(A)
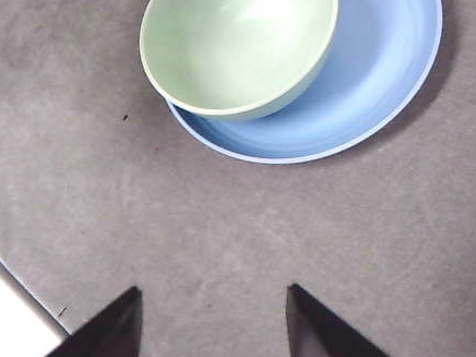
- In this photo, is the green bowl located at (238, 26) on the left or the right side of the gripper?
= right
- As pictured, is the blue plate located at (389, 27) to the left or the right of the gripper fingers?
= right
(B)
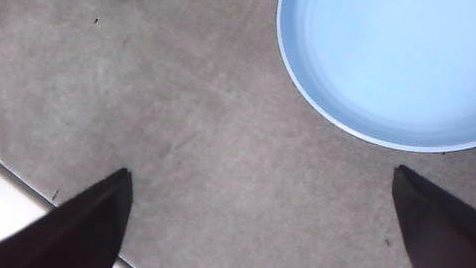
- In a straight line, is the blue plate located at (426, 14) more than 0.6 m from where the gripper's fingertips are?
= No.
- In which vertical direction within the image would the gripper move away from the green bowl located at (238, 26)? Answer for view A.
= down
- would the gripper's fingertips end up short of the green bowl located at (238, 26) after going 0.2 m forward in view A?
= Yes.
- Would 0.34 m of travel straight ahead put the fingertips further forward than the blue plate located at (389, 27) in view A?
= Yes.
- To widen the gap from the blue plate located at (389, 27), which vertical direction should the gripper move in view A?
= down
